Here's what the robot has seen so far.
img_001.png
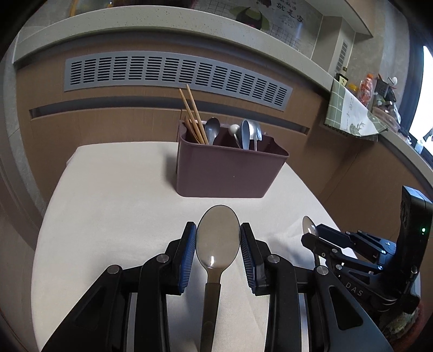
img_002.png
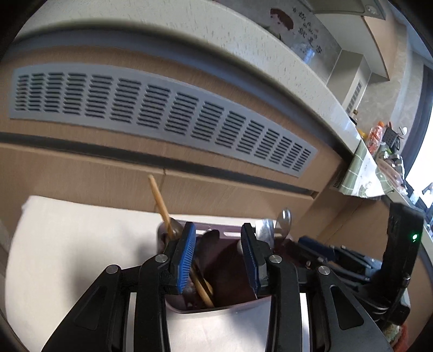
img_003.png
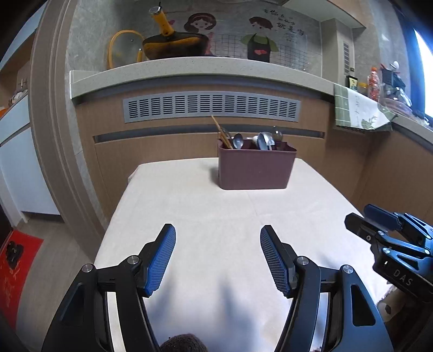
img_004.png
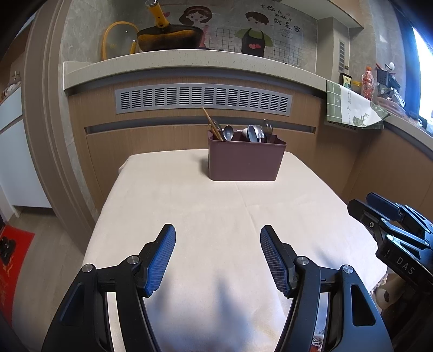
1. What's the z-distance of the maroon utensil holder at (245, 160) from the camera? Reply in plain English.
The distance from the camera to the maroon utensil holder at (245, 160) is 0.382 meters.
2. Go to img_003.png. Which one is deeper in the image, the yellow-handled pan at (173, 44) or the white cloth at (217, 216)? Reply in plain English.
Looking at the white cloth at (217, 216) and the yellow-handled pan at (173, 44), the one further back is the yellow-handled pan.
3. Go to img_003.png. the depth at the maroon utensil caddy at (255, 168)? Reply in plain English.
From the lens, the maroon utensil caddy at (255, 168) is about 0.374 meters away.
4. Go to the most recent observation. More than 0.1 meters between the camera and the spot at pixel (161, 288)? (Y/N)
Y
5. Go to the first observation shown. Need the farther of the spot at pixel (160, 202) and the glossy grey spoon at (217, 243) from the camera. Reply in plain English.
Out of the spot at pixel (160, 202) and the glossy grey spoon at (217, 243), the one further from the camera is the spot at pixel (160, 202).
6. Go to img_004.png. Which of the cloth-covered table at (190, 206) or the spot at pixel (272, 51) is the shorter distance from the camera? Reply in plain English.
Of the cloth-covered table at (190, 206) and the spot at pixel (272, 51), the one in front from the camera's view is the cloth-covered table at (190, 206).
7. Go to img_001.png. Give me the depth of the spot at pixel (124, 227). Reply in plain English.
The distance from the camera to the spot at pixel (124, 227) is 0.205 meters.
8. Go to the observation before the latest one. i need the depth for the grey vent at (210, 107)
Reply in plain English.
The camera is separated from the grey vent at (210, 107) by 0.472 meters.
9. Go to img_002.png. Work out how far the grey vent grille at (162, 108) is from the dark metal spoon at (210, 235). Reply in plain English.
Straight-line distance, the grey vent grille at (162, 108) to the dark metal spoon at (210, 235): 0.158 meters.
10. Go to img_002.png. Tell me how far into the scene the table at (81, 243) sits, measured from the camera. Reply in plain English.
The range from the camera to the table at (81, 243) is 0.172 meters.
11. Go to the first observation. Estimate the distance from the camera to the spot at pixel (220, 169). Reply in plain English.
From where the picture was taken, the spot at pixel (220, 169) is about 0.257 meters away.
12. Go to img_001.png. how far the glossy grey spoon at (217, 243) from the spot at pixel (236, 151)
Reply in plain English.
The straight-line distance between the glossy grey spoon at (217, 243) and the spot at pixel (236, 151) is 0.156 meters.
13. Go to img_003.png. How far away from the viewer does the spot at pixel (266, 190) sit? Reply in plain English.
The picture puts the spot at pixel (266, 190) at a depth of 0.402 meters.
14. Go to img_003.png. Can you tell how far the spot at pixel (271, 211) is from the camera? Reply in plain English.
The estimated depth of the spot at pixel (271, 211) from the camera is 0.335 meters.
